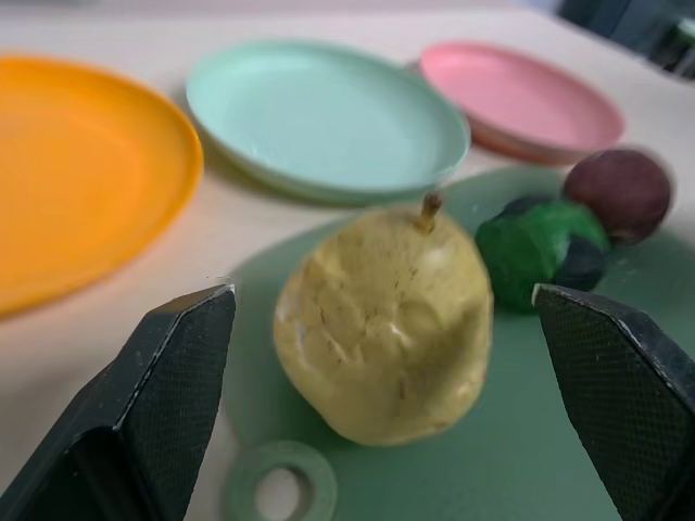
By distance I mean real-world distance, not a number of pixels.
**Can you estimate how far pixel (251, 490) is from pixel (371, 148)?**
0.227 metres

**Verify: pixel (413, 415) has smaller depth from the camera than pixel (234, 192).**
Yes

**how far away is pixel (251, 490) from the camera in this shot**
0.139 metres

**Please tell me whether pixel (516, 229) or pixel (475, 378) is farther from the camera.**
Pixel (516, 229)

